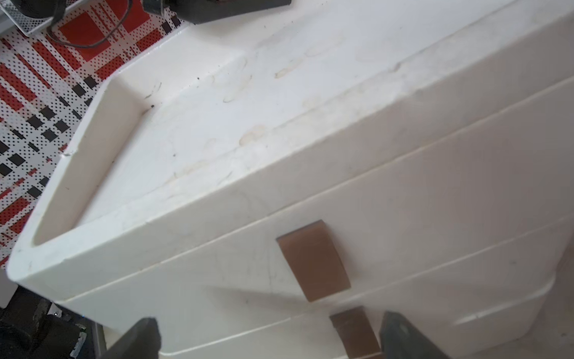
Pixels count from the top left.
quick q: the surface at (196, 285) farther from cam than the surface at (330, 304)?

No

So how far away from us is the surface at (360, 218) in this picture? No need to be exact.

Looks like 10 cm.

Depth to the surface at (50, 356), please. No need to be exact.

Around 34 cm.

